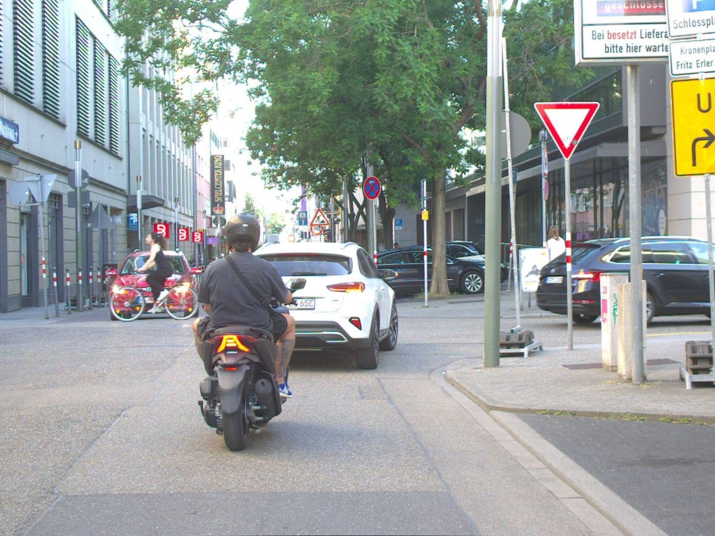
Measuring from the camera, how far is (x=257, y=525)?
8.41m

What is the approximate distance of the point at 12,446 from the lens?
37.3 feet

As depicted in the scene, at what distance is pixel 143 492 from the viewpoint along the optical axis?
945 centimetres

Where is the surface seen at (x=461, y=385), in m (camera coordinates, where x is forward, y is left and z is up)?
(16.66, -1.14, -1.27)

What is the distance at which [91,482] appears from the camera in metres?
9.76

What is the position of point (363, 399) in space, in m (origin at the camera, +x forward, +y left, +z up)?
(14.87, -0.06, -1.27)

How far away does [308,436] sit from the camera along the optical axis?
12028 millimetres

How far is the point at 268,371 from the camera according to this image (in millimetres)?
10721

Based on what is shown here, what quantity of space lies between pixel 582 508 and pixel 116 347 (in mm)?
13845

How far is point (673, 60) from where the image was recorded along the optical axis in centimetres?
1403

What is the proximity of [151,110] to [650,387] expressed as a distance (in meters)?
63.6

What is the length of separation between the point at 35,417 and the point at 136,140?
55.3 meters

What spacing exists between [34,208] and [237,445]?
31695 mm

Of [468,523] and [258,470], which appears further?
[258,470]

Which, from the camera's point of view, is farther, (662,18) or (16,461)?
(662,18)

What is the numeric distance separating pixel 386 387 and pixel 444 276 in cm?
2391

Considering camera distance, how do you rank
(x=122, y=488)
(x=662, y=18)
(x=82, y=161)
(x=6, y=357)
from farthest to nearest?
(x=82, y=161), (x=6, y=357), (x=662, y=18), (x=122, y=488)

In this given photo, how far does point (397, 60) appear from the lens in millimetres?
33028

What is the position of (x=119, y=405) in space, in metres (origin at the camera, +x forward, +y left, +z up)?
(13.90, 2.16, -1.25)

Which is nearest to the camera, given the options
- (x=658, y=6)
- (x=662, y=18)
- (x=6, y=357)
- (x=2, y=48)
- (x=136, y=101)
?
(x=662, y=18)

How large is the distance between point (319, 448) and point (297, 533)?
10.1 ft

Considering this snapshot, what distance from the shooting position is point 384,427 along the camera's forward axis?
12.6 meters

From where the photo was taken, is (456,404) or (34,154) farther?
(34,154)
